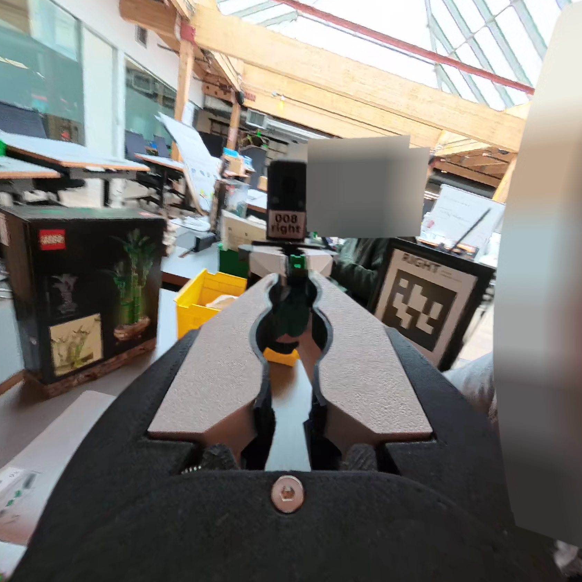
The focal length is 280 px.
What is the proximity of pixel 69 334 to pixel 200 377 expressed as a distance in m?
0.439

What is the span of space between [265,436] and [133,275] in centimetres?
33.8

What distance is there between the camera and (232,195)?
1299mm

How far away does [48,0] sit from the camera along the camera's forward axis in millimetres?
4179

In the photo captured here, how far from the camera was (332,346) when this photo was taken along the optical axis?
0.087 meters

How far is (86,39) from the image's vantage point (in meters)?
4.920

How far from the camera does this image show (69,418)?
0.392 meters

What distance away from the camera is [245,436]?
2.80 inches

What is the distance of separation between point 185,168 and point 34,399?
3.703ft

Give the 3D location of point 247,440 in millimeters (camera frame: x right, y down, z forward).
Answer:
(-12, 41, 75)

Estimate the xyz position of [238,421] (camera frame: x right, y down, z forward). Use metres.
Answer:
(-0.013, 0.032, 0.067)

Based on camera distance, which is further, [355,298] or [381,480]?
[355,298]

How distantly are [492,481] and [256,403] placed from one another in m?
0.052

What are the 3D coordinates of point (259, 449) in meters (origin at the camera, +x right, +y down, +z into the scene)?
(-0.046, 0.240, 0.417)

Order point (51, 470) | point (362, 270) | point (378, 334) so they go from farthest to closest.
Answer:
1. point (362, 270)
2. point (51, 470)
3. point (378, 334)

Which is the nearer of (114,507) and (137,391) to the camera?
(114,507)

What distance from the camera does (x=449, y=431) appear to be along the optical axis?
2.44 inches

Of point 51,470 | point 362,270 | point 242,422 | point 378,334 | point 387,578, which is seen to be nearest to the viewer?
point 387,578

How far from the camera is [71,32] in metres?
4.624

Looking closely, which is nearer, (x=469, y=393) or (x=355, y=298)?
(x=469, y=393)

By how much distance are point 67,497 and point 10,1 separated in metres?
6.284

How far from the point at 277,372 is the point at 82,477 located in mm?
561

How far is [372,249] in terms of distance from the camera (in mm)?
1172
